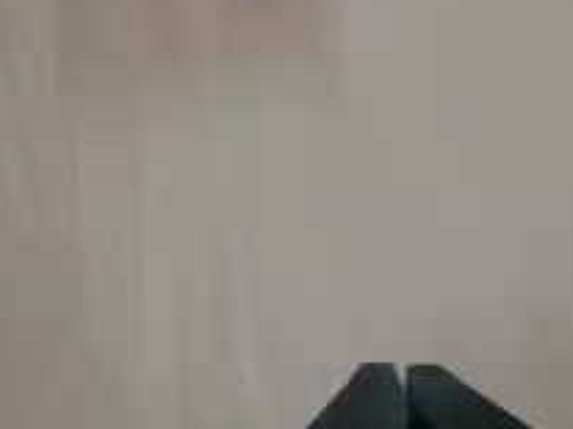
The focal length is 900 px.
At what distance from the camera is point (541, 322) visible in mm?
138

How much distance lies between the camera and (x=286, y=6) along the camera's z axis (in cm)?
16.7

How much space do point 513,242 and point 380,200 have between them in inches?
0.89

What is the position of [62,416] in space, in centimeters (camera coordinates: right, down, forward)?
(-3.1, 2.9, 12.6)

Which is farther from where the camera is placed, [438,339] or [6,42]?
[6,42]

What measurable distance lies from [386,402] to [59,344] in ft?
0.19

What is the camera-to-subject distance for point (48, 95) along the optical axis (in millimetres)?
154

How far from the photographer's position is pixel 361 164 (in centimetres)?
15.0

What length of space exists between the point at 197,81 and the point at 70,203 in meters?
0.03

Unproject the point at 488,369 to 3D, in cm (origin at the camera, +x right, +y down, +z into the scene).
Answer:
(3.0, 2.3, 13.3)

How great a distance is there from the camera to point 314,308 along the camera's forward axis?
0.448ft

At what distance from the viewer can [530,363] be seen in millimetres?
134

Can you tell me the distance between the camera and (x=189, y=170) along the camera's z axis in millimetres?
148

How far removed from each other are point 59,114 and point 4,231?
0.02 metres

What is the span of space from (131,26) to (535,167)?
0.07m

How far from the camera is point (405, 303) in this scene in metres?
0.14

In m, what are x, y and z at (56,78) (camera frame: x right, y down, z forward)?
(-0.039, -0.023, 0.156)

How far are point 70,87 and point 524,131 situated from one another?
7.9cm

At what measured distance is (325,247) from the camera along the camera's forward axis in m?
0.14

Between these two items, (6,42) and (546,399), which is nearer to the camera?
(546,399)
